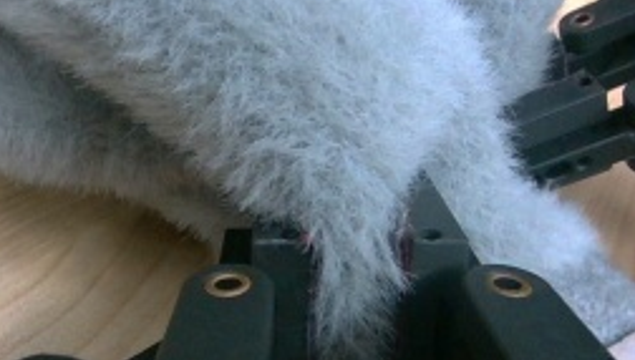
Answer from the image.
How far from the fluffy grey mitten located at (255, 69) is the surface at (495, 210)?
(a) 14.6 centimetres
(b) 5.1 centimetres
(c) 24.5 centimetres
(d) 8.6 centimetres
b
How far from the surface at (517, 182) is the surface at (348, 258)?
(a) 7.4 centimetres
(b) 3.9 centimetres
b
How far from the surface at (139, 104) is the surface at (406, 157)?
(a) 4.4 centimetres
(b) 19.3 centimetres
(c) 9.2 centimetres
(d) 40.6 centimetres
a
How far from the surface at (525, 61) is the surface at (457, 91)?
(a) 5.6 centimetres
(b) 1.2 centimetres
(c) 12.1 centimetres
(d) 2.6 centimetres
d
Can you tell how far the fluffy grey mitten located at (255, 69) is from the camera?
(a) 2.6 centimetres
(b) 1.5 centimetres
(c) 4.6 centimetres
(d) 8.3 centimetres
d
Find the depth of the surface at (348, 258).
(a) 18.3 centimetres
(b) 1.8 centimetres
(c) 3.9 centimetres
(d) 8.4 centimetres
d
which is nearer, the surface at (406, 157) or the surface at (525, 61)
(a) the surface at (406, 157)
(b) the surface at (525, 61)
a
